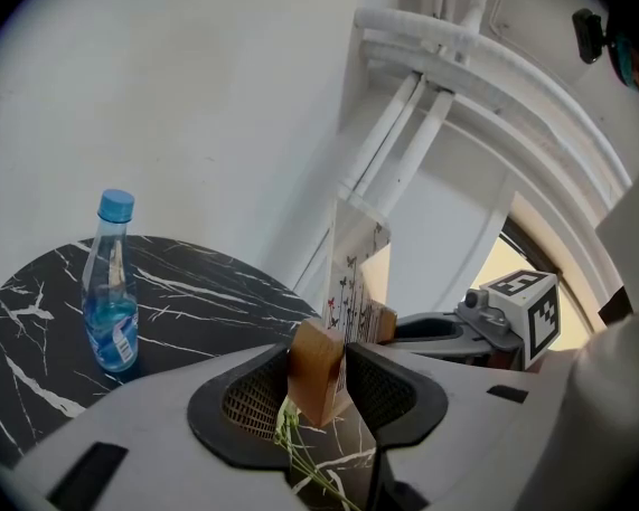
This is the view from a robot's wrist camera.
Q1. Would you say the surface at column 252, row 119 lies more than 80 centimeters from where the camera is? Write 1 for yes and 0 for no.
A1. 0

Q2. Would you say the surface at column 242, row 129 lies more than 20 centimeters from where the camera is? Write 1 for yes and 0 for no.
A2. 1

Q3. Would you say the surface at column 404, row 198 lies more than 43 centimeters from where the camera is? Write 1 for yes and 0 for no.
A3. 1

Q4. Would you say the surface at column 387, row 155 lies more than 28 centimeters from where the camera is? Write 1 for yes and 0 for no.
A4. 1

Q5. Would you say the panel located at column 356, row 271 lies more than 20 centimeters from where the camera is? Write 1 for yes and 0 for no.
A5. 0

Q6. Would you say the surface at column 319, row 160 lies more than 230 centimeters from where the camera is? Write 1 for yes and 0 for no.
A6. 0

